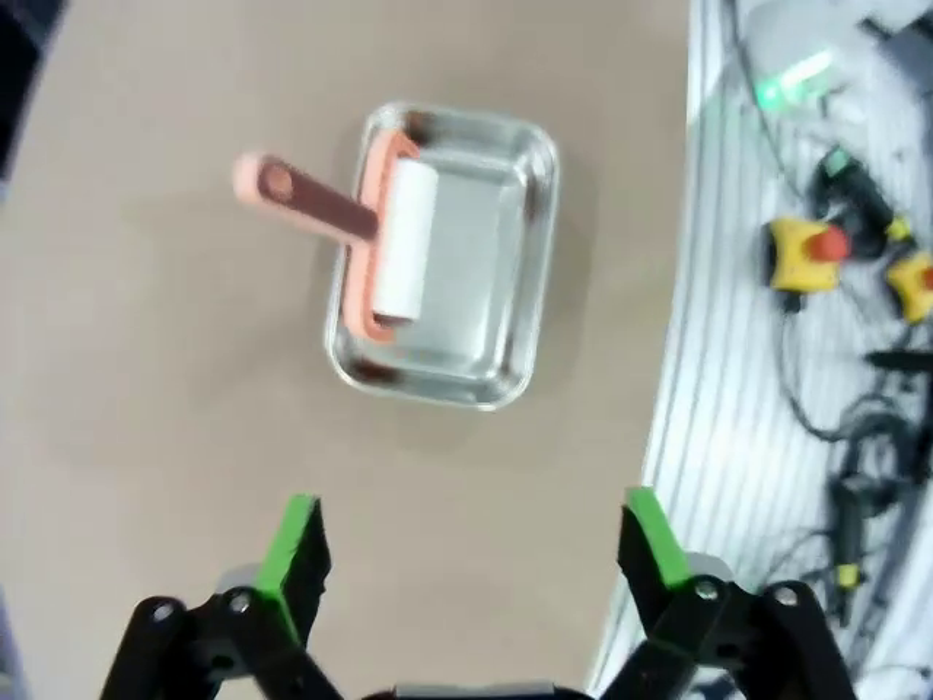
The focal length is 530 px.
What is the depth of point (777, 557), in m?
0.57
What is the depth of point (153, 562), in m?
0.36
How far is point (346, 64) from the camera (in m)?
0.36
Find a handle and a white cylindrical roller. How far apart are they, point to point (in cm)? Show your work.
Handle: pixel (273, 185), depth ≈ 21.3 cm
White cylindrical roller: pixel (413, 188), depth ≈ 32.3 cm
Gap in the image plane ≈ 6.0 cm
Depth gap = 32.3 − 21.3 = 11.0 cm
Distance = √(gap in the image plane² + depth gap²) = √(6.0² + 11.0²) = 12.5 cm
